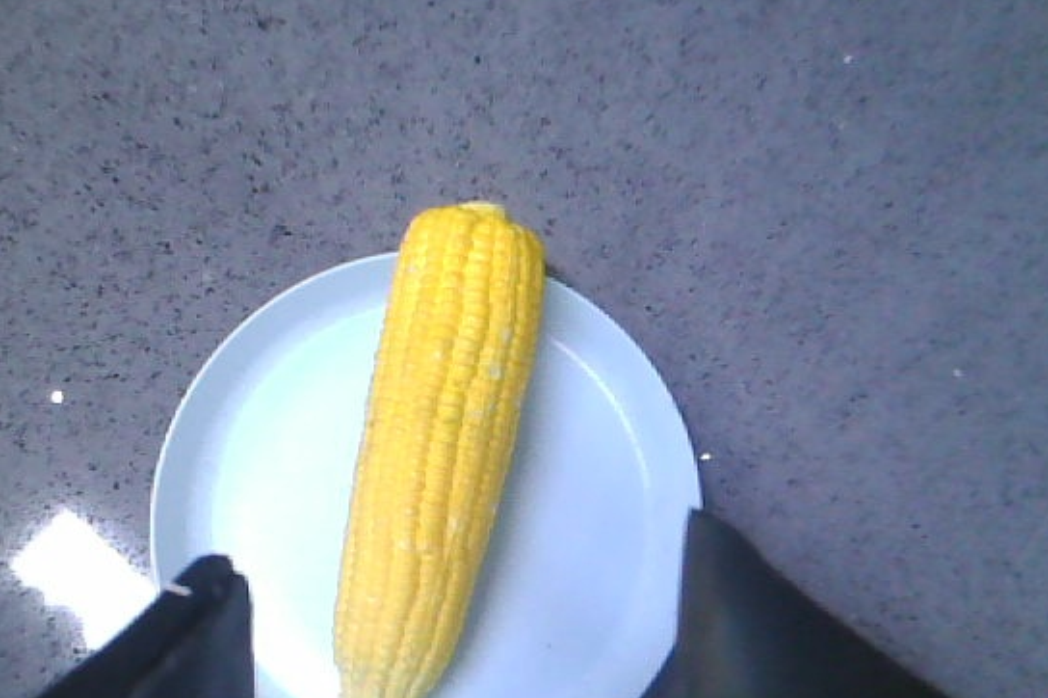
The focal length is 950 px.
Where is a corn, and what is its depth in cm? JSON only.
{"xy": [455, 351], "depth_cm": 29.3}
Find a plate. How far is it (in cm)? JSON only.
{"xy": [571, 619], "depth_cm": 32.0}
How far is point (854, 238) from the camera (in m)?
0.367
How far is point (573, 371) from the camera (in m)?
0.343
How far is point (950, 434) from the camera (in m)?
0.345
